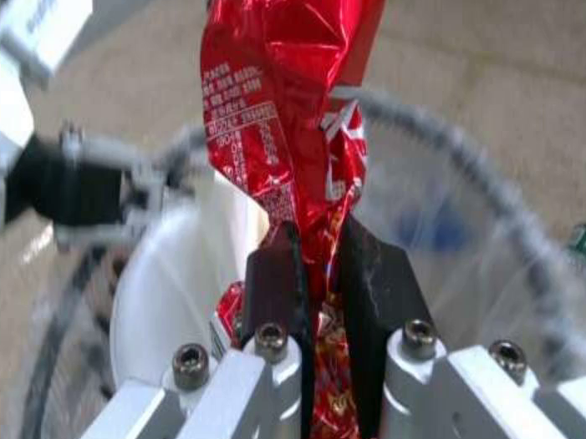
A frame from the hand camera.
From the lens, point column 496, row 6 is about 1.216 m away.
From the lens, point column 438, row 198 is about 0.216 m away.
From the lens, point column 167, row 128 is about 1.021 m away.
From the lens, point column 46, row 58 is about 0.209 m away.
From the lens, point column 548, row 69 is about 1.000 m away.
